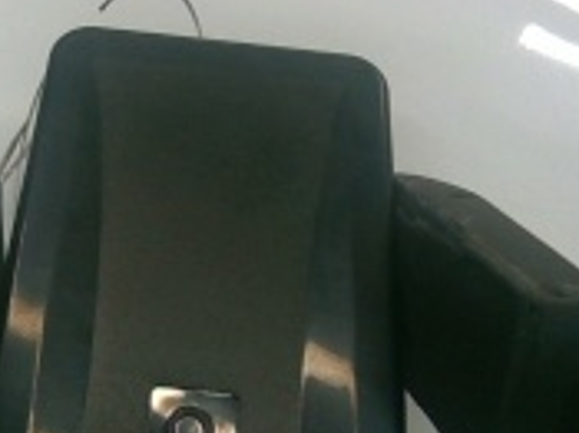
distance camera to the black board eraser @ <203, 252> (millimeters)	84
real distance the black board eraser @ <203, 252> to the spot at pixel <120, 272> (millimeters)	10
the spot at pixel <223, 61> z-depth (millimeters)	95
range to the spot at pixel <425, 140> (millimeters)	144
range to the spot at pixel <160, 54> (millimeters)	94
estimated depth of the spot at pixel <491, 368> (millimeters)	79
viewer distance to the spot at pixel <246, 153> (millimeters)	89
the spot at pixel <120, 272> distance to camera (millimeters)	81
